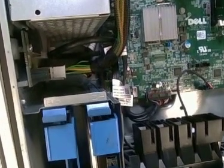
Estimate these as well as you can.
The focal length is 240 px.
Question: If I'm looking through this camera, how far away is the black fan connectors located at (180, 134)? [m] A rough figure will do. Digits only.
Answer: 0.25

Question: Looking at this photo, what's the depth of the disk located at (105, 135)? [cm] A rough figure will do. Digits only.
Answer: 17

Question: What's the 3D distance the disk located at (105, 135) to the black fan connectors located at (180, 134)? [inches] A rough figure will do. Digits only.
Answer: 4

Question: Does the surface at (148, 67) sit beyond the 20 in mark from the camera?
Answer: no

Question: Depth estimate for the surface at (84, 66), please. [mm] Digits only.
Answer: 235

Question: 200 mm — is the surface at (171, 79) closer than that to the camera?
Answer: no

